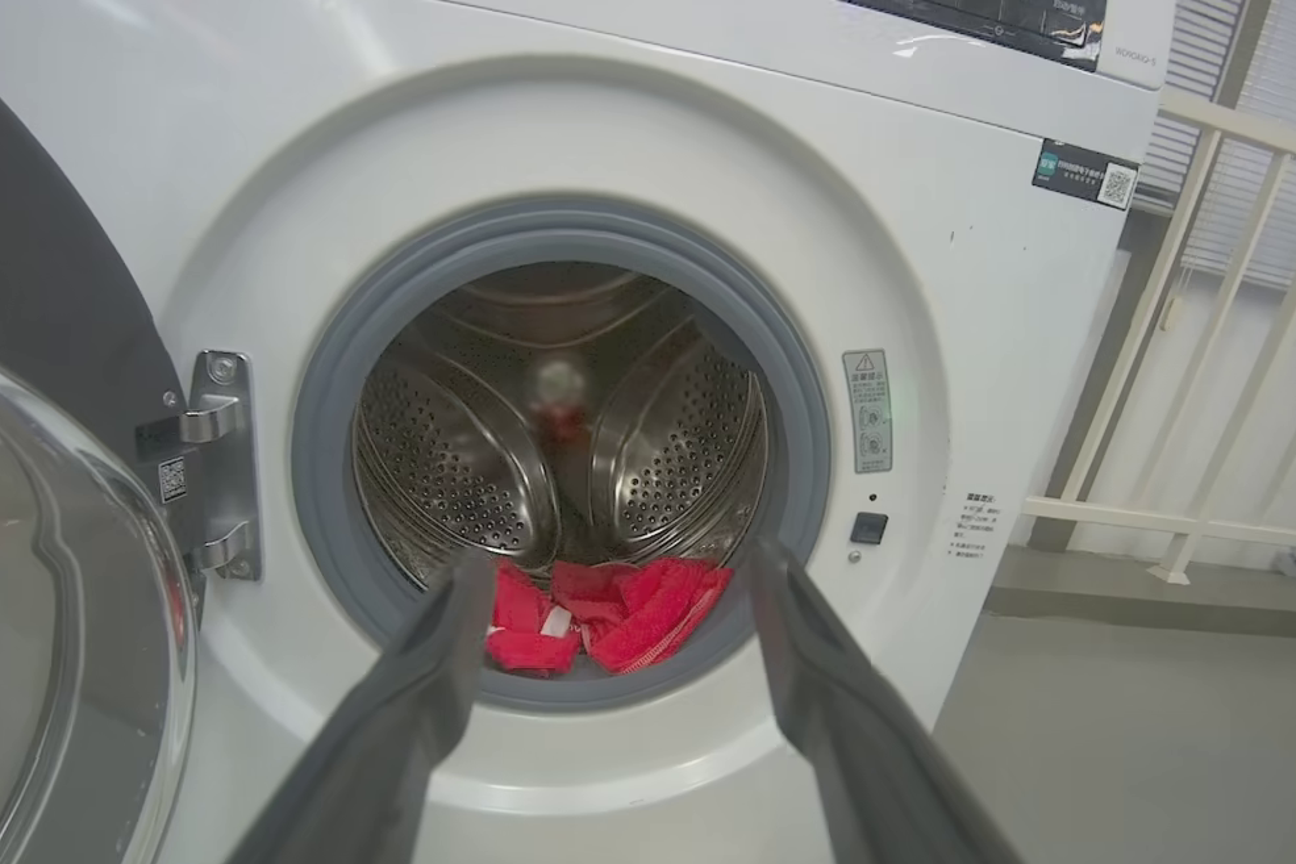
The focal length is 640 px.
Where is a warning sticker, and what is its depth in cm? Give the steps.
Position in the image: (866, 363)
Endpoints: (863, 349), (876, 471)
Span in pixels = sqrt((876 - 863)^2 + (471 - 349)^2) = 123 px
Physical span: about 8.1 cm
Depth = focal length * physical span / span in pixels = 640 * 8.1 / 123 = 42.1 cm
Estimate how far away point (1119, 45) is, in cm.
32.2
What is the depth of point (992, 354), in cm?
38.4
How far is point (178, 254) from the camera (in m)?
0.315
